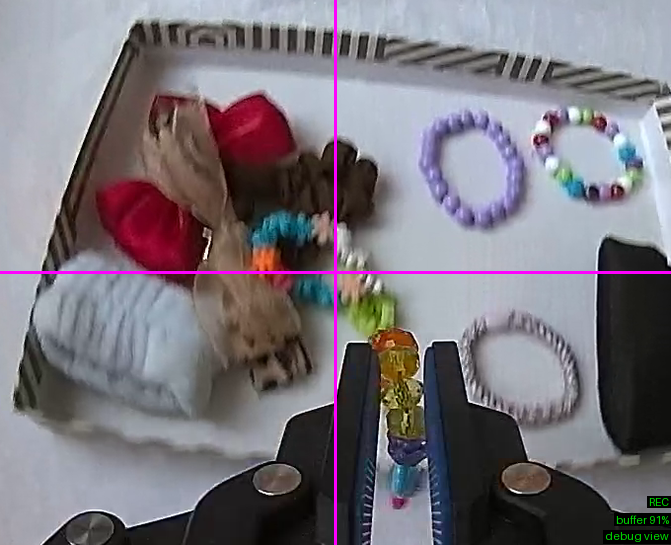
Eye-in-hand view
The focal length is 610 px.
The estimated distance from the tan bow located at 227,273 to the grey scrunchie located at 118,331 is 54 millimeters.
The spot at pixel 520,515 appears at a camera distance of 73 millimeters.
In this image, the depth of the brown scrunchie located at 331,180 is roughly 299 millimeters.
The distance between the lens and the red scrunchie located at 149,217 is 284 millimeters.
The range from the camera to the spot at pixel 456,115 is 343 millimeters.
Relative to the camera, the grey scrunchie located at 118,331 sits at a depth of 240 millimeters.
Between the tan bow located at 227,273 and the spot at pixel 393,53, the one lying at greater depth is the spot at pixel 393,53.
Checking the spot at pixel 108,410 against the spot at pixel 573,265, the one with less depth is the spot at pixel 108,410.
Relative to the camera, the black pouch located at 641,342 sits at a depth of 257 millimeters.
